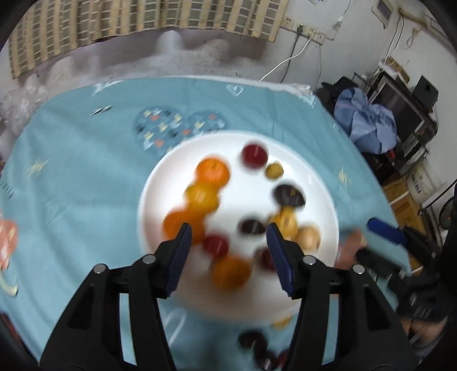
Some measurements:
Operator: is the white oval plate at x=262, y=300 farther from the camera than the dark red round fruit at x=254, y=156 or closer? one word please
Robot: closer
Operator: Does the width of the dark red round fruit at x=254, y=156 exceed 5 centimeters? Reply YES or NO.
Robot: NO
Operator: The dark red round fruit at x=254, y=156 remains still. In the picture, must the white oval plate at x=262, y=300 travel down or up to get to it?
Robot: up
